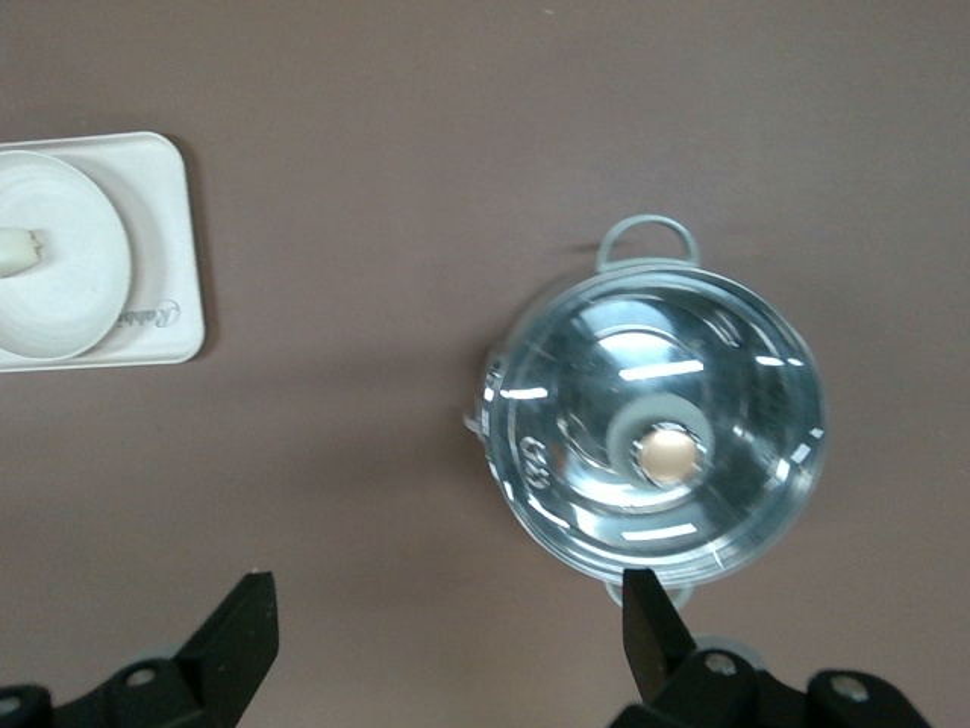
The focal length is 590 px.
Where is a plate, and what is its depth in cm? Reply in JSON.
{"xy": [67, 281], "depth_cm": 58.4}
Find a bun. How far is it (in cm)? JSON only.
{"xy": [15, 252], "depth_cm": 58.3}
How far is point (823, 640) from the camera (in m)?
0.574
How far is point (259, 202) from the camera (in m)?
0.560
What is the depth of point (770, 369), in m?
0.443
